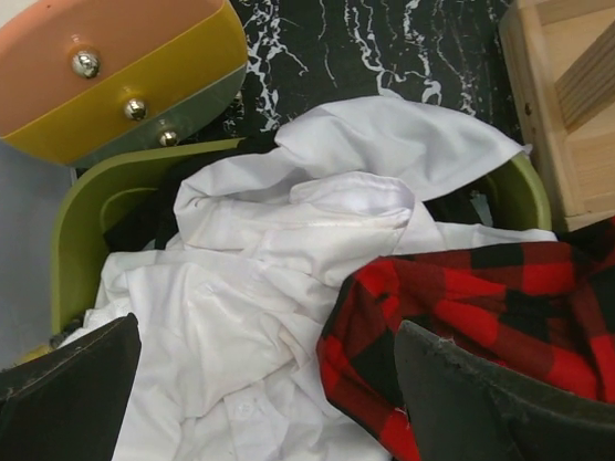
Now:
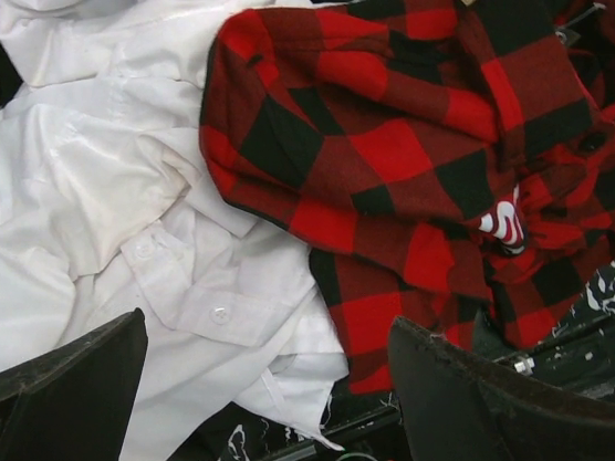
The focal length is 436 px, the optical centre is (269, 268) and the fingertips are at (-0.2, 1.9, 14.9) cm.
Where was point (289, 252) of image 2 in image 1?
[374, 453]
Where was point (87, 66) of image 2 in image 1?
[237, 242]
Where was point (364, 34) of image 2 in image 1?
[483, 294]
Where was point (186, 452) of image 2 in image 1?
out of view
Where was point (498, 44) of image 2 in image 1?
[610, 322]
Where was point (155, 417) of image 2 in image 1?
out of view
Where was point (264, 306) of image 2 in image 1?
out of view
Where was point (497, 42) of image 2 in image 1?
[610, 321]
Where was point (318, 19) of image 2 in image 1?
[444, 276]
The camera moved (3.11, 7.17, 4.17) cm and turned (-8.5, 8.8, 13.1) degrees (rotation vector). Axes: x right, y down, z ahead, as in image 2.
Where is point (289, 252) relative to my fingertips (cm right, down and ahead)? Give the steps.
Same point in image 1: (374, 453)
Lens distortion: small
With the camera's turn undone = (374, 453) rotated by (8.5, -8.8, -13.1) degrees = (331, 358)
Shift in y = 358 - 252 = 106 px
Pixels from centre = 358 - 268 = 90 px
Depth = (focal length * move down - pixels from centre * move ahead) / shift = (436 * 7.17 - 90 * 4.17) / 106 = (3126.12 - 375.3) / 106 = 2750.82 / 106 = 26.0 cm
Right of the camera = (x - centre x) * depth / focal length = (289 - 269) * 26.0 / 436 = 1.2 cm
Down from the camera = (y - centre y) * depth / focal length = (252 - 268) * 26.0 / 436 = -1.0 cm
From the fingertips = (right, down, depth) - fingertips = (1.2, -1.0, 26.0) - (-0.2, 1.9, 14.9) = (1.4, -2.9, 11.1) cm
Between the fingers? no
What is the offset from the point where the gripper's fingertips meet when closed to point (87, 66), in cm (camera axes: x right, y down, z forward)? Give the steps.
Same point in image 1: (237, 242)
Lens distortion: small
With the camera's turn undone = (237, 242) rotated by (8.5, -8.8, -13.1) degrees = (155, 191)
Shift in y = 191 - 66 = 125 px
Pixels from centre = 191 - 268 = -77 px
Depth = (focal length * move down - pixels from centre * move ahead) / shift = (436 * 7.17 - (-77) * 4.17) / 125 = (3126.12 - (-321.09)) / 125 = 3447.21 / 125 = 27.6 cm
Right of the camera ≈ -11.7 cm
Down from the camera ≈ -12.9 cm
From the fingertips = (right, down, depth) - fingertips = (-11.7, -12.9, 27.6) - (-0.2, 1.9, 14.9) = (-11.5, -14.8, 12.7) cm
Between the fingers? no
